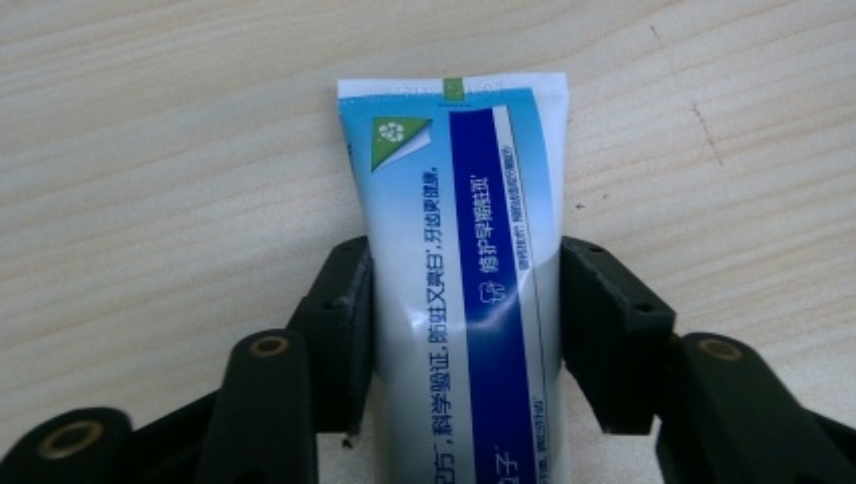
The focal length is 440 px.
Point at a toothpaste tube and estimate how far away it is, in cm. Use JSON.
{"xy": [455, 140], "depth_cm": 8.9}
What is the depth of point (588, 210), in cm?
11.5
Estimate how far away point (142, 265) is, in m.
0.112
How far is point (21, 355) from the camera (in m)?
0.108
